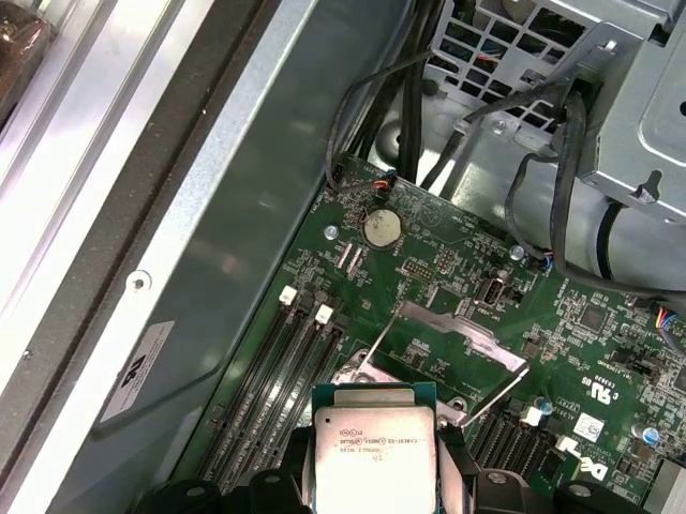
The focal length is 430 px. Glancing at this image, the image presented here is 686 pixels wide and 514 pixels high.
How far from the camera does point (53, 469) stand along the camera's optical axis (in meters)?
0.081

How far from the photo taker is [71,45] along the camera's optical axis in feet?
0.864

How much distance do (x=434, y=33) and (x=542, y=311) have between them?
0.155 m

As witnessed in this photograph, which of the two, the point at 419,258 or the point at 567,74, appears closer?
the point at 567,74

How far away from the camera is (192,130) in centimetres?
8.4

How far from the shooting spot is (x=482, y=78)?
0.221m

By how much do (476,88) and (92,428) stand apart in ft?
0.760

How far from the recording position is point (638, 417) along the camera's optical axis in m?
0.221

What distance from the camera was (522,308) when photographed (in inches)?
8.92

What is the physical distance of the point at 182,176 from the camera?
0.084 metres

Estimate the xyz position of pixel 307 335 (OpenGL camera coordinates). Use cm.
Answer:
(-1.8, -3.9, -22.7)

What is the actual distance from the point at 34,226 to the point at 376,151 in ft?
0.695

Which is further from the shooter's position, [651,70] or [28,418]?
[651,70]

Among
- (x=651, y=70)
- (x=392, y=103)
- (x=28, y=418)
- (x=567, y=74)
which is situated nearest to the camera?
(x=28, y=418)

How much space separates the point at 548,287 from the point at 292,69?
0.587ft

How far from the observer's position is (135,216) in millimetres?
82

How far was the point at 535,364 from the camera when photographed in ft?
0.737

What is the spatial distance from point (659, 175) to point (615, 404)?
0.133m

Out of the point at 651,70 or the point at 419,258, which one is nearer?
the point at 651,70

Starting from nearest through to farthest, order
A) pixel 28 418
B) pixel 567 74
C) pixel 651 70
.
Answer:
pixel 28 418 → pixel 651 70 → pixel 567 74

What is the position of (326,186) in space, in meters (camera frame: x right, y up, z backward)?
(-0.008, 0.042, -0.232)

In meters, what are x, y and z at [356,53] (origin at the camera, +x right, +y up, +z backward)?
(0.006, 0.090, -0.180)

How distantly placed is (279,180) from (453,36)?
116 millimetres
